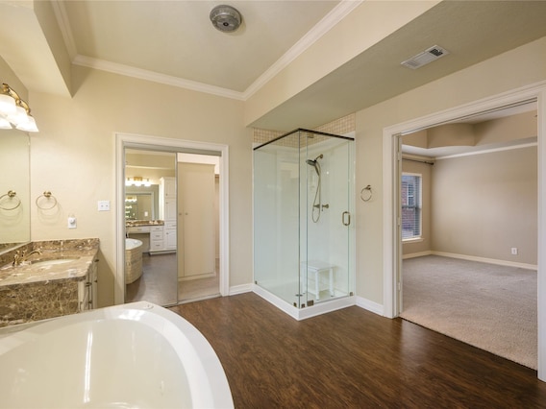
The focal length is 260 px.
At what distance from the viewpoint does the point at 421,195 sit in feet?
21.3

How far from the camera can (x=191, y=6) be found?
2.05 metres

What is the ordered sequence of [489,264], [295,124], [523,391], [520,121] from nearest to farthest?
[523,391]
[295,124]
[520,121]
[489,264]

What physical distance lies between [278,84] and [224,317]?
107 inches

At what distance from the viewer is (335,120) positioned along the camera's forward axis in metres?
3.55

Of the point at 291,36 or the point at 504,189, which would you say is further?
the point at 504,189

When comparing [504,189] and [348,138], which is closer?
[348,138]

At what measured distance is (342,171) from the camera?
3475 mm

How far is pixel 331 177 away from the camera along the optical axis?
357cm

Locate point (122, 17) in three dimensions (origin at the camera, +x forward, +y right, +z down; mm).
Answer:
(2185, -1266, -1576)

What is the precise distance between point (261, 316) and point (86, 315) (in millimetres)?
1760

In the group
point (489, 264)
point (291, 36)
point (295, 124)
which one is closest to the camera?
point (291, 36)

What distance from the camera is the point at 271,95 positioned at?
306cm

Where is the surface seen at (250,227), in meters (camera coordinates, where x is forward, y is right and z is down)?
(3.79, -0.33, 0.33)

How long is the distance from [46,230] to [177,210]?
4.73ft

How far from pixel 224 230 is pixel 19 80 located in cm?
252

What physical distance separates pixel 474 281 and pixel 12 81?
6.35 m

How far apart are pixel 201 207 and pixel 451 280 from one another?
4.34 meters

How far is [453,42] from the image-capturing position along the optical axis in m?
1.80

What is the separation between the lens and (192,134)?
3.37 meters

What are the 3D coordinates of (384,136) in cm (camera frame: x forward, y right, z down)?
(290, 127, -77)

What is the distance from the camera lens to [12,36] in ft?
5.82
